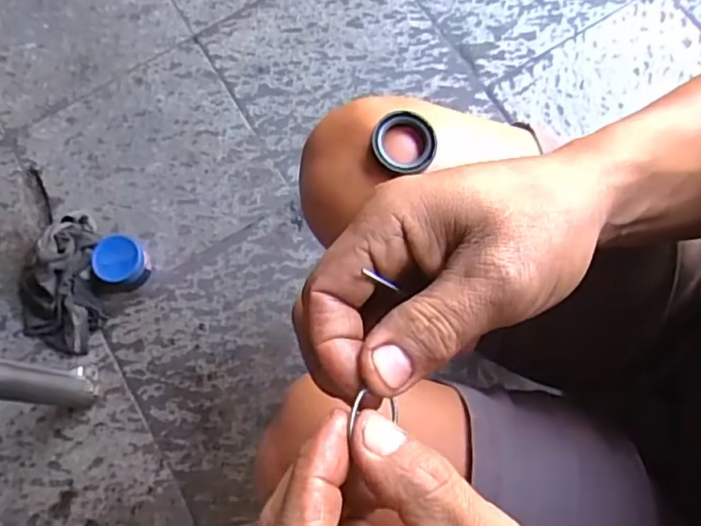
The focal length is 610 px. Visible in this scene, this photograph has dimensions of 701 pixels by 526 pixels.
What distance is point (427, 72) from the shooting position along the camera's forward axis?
83.2 centimetres

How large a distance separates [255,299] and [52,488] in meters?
0.323

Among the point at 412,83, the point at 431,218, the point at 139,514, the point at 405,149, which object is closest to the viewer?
the point at 431,218

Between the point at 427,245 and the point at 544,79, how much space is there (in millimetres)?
681

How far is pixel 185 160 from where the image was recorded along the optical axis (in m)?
0.817

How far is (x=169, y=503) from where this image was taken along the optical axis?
2.302 ft

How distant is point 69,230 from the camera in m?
0.773

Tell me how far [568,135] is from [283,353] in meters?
0.463

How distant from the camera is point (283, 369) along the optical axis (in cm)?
73.7

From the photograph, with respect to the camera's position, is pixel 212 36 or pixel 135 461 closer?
pixel 135 461

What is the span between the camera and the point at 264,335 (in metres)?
0.748

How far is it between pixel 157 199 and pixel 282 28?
303mm

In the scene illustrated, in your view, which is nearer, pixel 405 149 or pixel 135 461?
pixel 405 149

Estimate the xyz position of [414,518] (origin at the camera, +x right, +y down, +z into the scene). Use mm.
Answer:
(20, 79, 188)

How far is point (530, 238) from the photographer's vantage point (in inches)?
8.51

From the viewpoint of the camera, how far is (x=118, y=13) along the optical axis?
0.884 metres

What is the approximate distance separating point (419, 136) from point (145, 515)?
0.578m

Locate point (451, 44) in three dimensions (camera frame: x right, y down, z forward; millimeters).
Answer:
(140, -302, 841)

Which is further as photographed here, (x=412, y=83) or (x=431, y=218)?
(x=412, y=83)

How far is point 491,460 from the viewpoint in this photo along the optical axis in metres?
0.337

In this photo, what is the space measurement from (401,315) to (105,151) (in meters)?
0.735

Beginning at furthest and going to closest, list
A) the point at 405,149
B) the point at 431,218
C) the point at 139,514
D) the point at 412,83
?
the point at 412,83
the point at 139,514
the point at 405,149
the point at 431,218

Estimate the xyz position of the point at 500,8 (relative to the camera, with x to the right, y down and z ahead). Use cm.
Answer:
(21.1, -35.7, 85.1)
